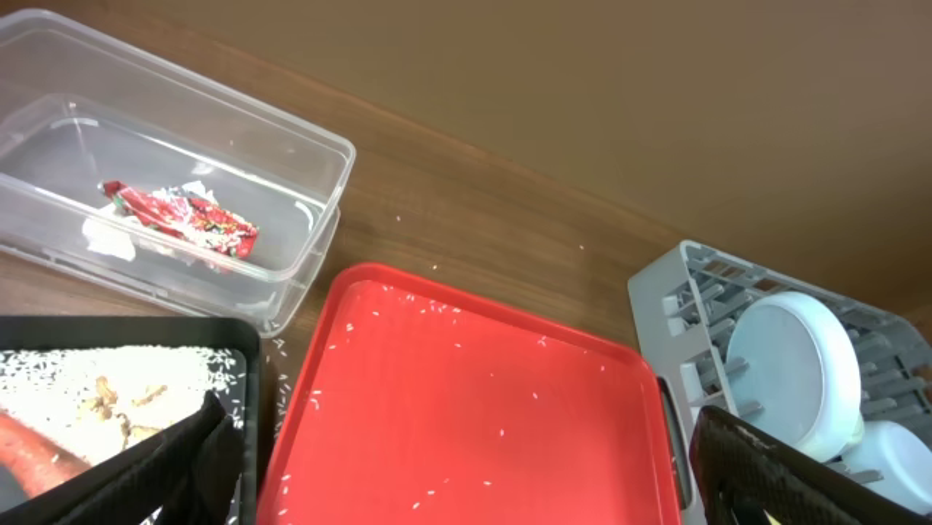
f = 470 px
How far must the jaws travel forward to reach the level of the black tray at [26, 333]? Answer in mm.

About 217 millimeters

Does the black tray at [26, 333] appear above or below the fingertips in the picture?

Above

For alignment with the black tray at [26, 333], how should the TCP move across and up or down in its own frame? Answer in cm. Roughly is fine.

33 centimeters left and 13 centimeters down

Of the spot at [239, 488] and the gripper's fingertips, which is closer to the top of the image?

The gripper's fingertips

